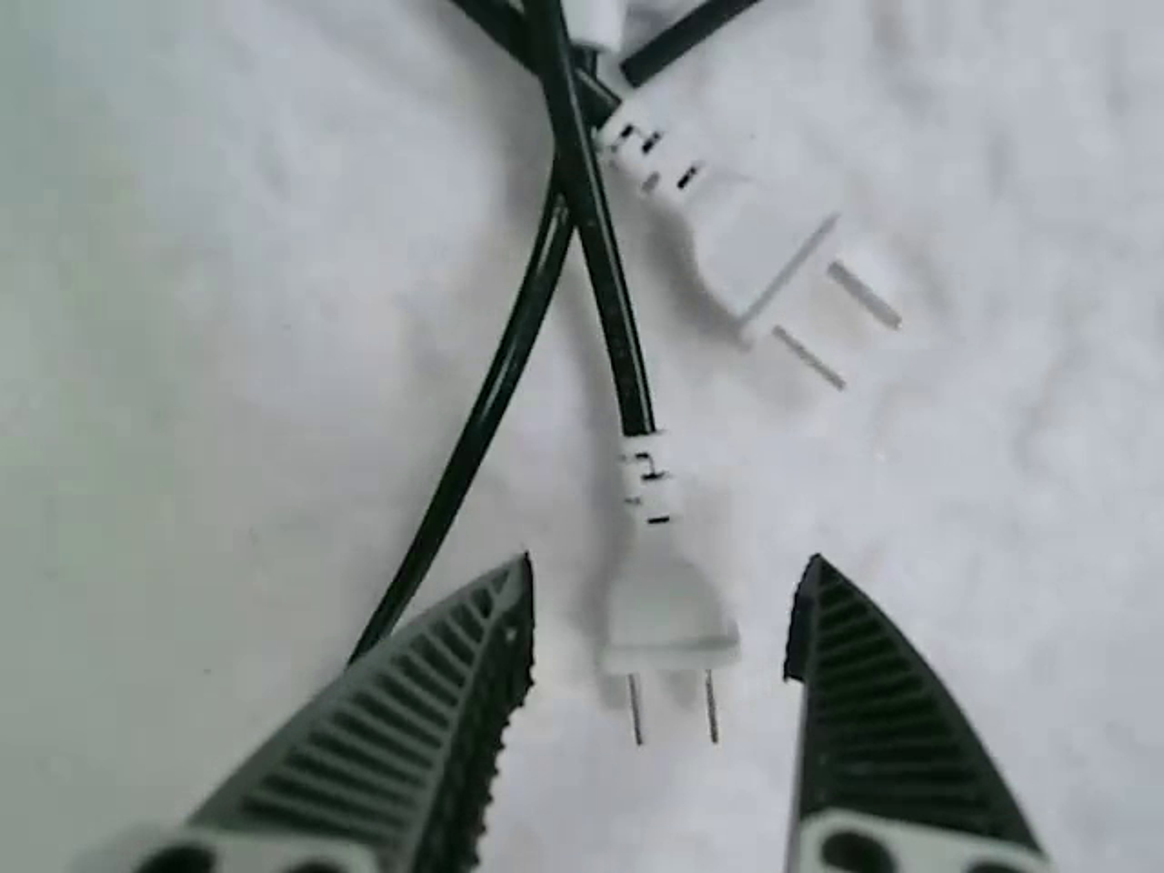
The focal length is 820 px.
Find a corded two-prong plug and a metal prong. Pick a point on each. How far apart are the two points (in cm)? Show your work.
Corded two-prong plug: pixel (668, 622), depth ~ 15.0 cm
Metal prong: pixel (870, 295), depth ~ 14.3 cm
Difference in the image plane ~ 6.8 cm
Depth difference = 15.0 - 14.3 = 0.7 cm
Distance = sqrt(difference in the image plane**2 + depth difference**2) = sqrt(6.8**2 + 0.7**2) = 6.8 cm
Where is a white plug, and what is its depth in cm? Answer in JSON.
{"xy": [773, 253], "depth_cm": 13.7}
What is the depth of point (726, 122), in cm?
14.0
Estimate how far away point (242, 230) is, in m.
0.147
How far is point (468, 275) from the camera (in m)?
0.145
